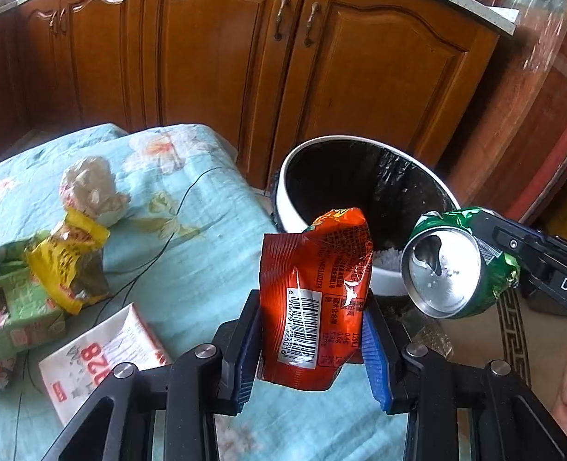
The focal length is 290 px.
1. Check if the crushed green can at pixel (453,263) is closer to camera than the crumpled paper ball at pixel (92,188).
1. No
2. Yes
2
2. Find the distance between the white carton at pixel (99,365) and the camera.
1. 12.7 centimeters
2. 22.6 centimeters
1
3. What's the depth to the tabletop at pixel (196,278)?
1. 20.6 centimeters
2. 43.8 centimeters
1
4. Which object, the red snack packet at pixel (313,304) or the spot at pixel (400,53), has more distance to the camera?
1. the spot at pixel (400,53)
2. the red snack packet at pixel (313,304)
1
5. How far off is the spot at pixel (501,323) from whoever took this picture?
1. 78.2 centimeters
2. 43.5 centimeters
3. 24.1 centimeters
1
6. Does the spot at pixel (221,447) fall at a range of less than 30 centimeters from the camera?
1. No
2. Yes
2
